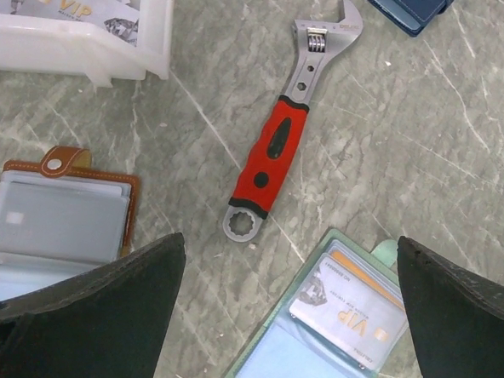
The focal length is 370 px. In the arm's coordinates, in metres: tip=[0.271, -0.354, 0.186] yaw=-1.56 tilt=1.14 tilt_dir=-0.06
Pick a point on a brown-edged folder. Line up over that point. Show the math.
Brown-edged folder: at (55, 214)
Going straight down, the gripper lands at: (265, 267)
Gap right in the image ≈ -0.165 m
Gap up in the image ≈ 0.035 m
Image right, in the arm's axes = (cos(yaw), sin(yaw)) = (cos(-1.56), sin(-1.56)) = (0.011, -1.000)
Image up, in the arm's axes = (-sin(yaw), cos(yaw)) = (1.000, 0.011)
Move = gap right × image right + gap up × image up = -0.165 × (0.011, -1.000) + 0.035 × (1.000, 0.011) = (0.033, 0.165) m
Target = tip + move = (0.271, -0.354) + (0.033, 0.165) = (0.304, -0.189) m
Distance to move = √(0.033² + 0.165²) = 0.168 m
Already lined up (within 0.02 m)? 0.168 ≥ 0.02, so no
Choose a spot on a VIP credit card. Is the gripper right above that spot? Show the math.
VIP credit card: at (345, 312)
Going straight down, the gripper lands at: (265, 267)
Gap right in the image ≈ 0.066 m
Gap up in the image ≈ -0.036 m
Image right, in the arm's axes = (cos(yaw), sin(yaw)) = (cos(-1.56), sin(-1.56)) = (0.011, -1.000)
Image up, in the arm's axes = (-sin(yaw), cos(yaw)) = (1.000, 0.011)
Move = gap right × image right + gap up × image up = 0.066 × (0.011, -1.000) + (-0.036) × (1.000, 0.011) = (-0.035, -0.066) m
Target = tip + move = (0.271, -0.354) + (-0.035, -0.066) = (0.236, -0.420) m
Distance to move = √((-0.035)² + (-0.066)²) = 0.075 m
Lined up (within 0.02 m)? 0.075 ≥ 0.02, so no
